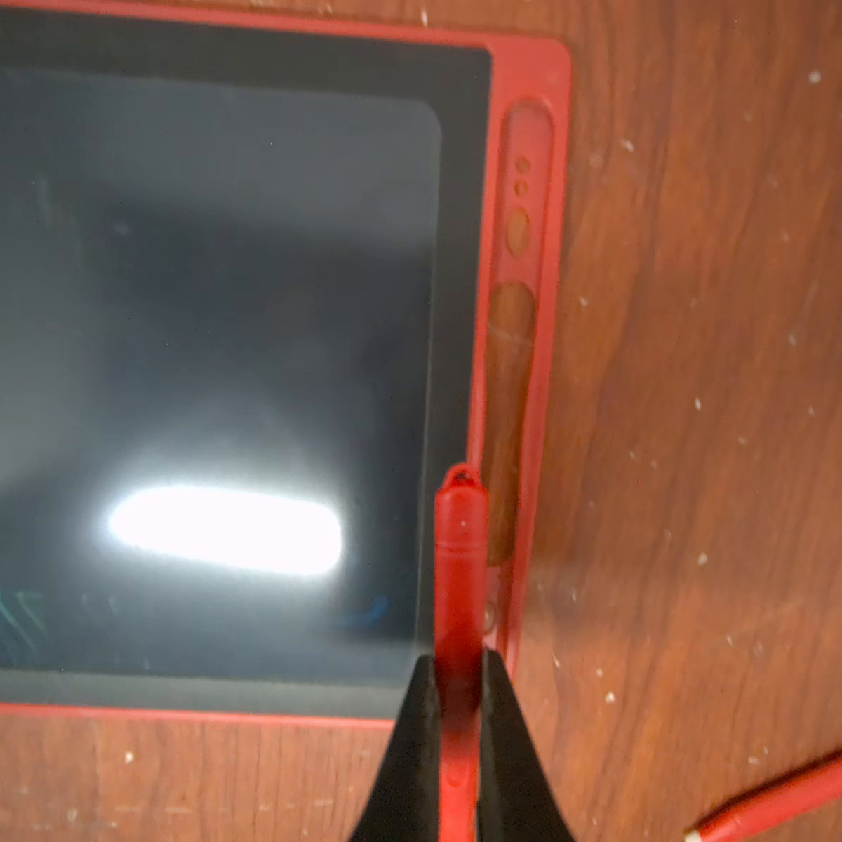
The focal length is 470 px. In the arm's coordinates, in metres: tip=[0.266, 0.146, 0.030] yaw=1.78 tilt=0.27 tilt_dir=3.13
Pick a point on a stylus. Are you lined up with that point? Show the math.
Stylus: pixel (459, 570)
Going straight down, the gripper lands at: (463, 624)
Gap right in the picture ~ -0.002 m
Gap up in the picture ~ 0.029 m
Picture right, in the arm's axes = (cos(yaw), sin(yaw)) = (cos(1.78), sin(1.78)) = (-0.208, 0.978)
Picture up, in the arm's axes = (-sin(yaw), cos(yaw)) = (-0.978, -0.208)
Move = gap right * picture right + gap up * picture up = -0.002 * (-0.208, 0.978) + 0.029 * (-0.978, -0.208) = (-0.028, -0.008) m
Target = tip + move = (0.266, 0.146) + (-0.028, -0.008) = (0.238, 0.138) m
Distance to move = sqrt((-0.028)**2 + (-0.008)**2) = 0.029 m
Lined up (within 0.02 m)? 0.029 >= 0.02, so no
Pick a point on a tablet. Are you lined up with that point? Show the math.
Tablet: pixel (539, 64)
Going straight down, the gripper lands at: (463, 624)
Gap right in the picture ~ 0.013 m
Gap up in the picture ~ 0.112 m
Picture right, in the arm's axes = (cos(yaw), sin(yaw)) = (cos(1.78), sin(1.78)) = (-0.208, 0.978)
Picture up, in the arm's axes = (-sin(yaw), cos(yaw)) = (-0.978, -0.208)
Move = gap right * picture right + gap up * picture up = 0.013 * (-0.208, 0.978) + 0.112 * (-0.978, -0.208) = (-0.112, -0.011) m
Target = tip + move = (0.266, 0.146) + (-0.112, -0.011) = (0.154, 0.135) m
Distance to move = sqrt((-0.112)**2 + (-0.011)**2) = 0.113 m
Lined up (within 0.02 m)? 0.113 >= 0.02, so no
